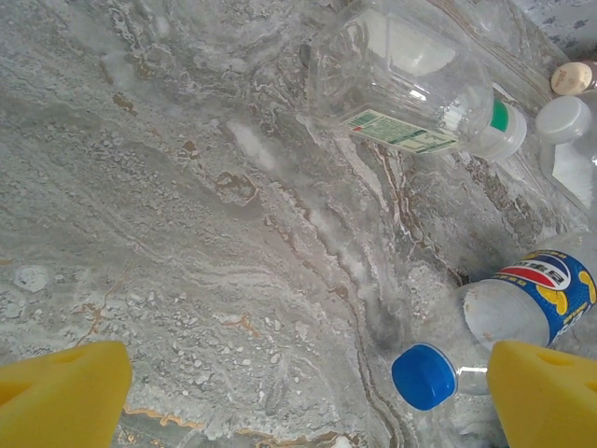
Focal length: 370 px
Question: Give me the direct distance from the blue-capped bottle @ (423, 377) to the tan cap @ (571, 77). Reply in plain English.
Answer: They're about 14.4 inches apart.

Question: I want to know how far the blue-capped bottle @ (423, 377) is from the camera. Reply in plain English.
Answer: Roughly 7.4 inches from the viewpoint.

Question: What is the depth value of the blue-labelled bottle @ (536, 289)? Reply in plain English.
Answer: The camera is 9.1 inches from the blue-labelled bottle @ (536, 289).

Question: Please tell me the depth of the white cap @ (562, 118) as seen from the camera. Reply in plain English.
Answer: It's about 12.9 inches away.

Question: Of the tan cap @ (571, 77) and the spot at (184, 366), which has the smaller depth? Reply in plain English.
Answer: The nearer one is the spot at (184, 366).

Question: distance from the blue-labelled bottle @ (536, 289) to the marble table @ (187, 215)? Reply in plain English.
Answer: 8.6 inches

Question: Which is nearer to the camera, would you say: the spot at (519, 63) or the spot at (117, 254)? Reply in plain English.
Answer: The spot at (117, 254), I think.

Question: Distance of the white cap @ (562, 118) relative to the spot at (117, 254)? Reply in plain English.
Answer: Somewhere around 14.7 inches.

